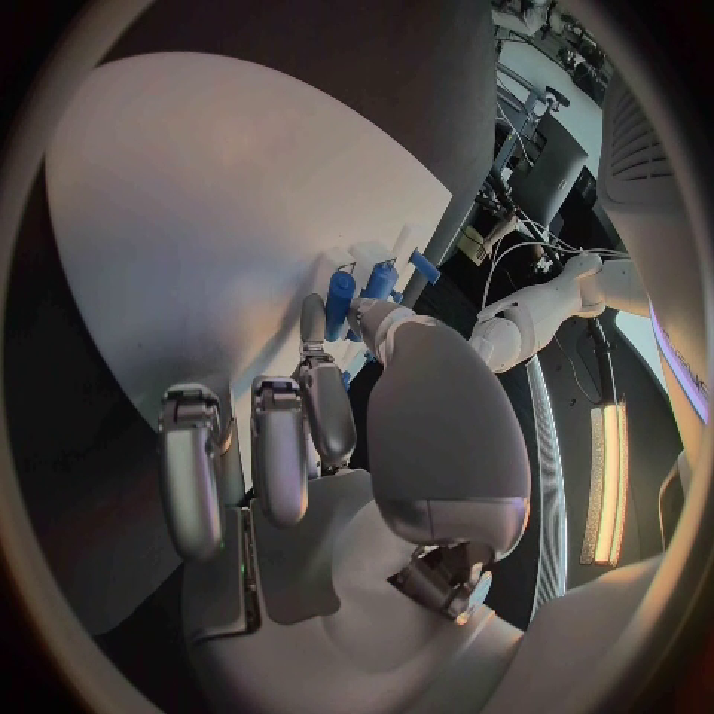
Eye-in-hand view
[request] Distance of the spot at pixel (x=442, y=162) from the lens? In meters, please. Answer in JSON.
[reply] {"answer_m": 0.164}
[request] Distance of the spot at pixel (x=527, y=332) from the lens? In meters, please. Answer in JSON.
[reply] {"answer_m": 0.304}
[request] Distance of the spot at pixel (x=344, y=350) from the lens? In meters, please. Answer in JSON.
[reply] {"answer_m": 0.272}
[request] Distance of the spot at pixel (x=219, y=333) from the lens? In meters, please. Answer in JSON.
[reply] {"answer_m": 0.080}
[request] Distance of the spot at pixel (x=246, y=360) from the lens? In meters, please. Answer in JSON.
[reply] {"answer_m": 0.108}
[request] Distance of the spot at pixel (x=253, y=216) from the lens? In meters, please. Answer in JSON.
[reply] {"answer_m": 0.062}
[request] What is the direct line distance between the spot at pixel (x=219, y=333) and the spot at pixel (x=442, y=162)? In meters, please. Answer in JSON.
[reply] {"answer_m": 0.239}
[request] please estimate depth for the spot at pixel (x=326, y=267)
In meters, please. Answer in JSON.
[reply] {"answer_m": 0.113}
